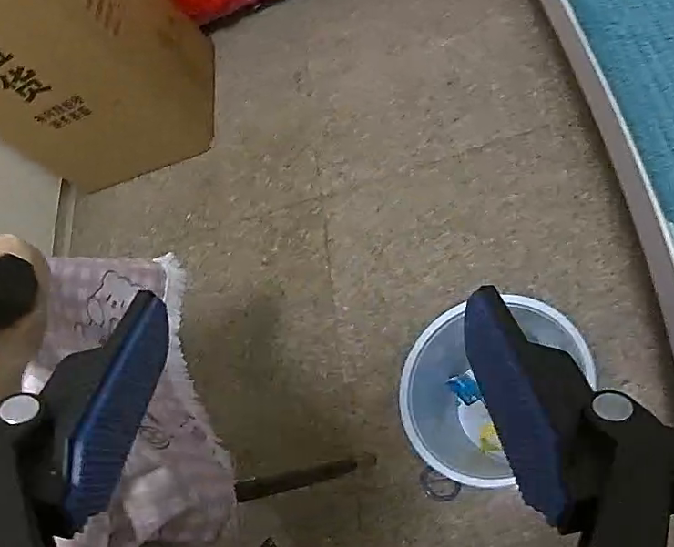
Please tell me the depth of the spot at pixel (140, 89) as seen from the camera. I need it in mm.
1111 mm.
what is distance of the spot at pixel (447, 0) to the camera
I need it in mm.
1186 mm.
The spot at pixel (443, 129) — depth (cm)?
110.4 cm.
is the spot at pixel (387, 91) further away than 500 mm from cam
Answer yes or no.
Yes.
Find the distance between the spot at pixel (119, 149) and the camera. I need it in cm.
128.4 cm.
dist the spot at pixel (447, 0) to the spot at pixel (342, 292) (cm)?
72.1 cm.
